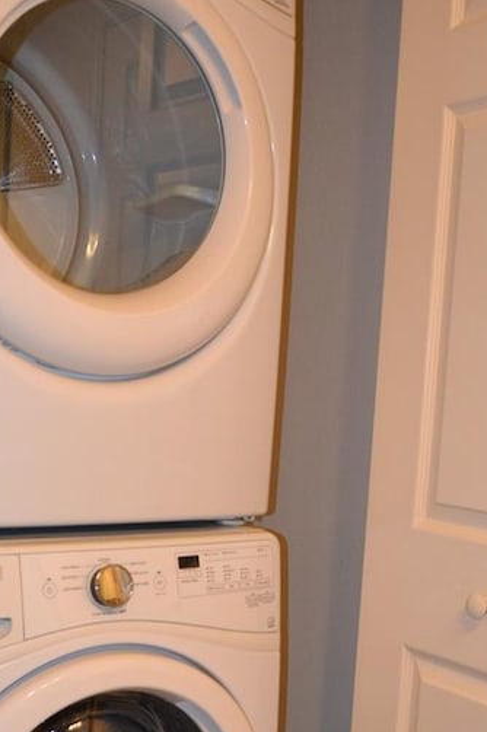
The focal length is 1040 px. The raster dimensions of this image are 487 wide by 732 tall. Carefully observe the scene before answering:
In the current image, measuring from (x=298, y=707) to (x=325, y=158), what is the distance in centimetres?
95

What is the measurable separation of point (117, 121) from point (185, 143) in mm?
94

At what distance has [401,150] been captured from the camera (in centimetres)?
145

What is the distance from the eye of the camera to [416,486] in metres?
1.39

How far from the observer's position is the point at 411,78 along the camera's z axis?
4.72 ft

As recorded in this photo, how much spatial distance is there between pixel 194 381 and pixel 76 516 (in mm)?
236

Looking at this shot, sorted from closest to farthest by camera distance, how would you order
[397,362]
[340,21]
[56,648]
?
[56,648] → [397,362] → [340,21]

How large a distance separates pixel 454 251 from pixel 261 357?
0.29m

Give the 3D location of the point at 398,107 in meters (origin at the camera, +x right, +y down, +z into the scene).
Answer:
(0.21, -0.34, 1.46)

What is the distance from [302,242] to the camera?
1847mm

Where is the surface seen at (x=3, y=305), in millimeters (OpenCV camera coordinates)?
(-267, -67, 1161)

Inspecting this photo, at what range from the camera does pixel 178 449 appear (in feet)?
4.44

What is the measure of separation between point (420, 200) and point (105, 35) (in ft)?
1.48

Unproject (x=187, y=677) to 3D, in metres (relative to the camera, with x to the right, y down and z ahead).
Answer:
(-0.07, 0.40, 1.29)

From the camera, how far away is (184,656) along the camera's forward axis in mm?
1317

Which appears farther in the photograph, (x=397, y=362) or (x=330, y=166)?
(x=330, y=166)

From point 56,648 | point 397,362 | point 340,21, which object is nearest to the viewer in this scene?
point 56,648

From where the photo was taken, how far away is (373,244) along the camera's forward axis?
1695mm

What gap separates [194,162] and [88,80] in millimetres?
169

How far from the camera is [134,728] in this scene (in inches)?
53.3

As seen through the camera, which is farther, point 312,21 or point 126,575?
point 312,21

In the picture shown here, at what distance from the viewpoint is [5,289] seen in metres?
1.16
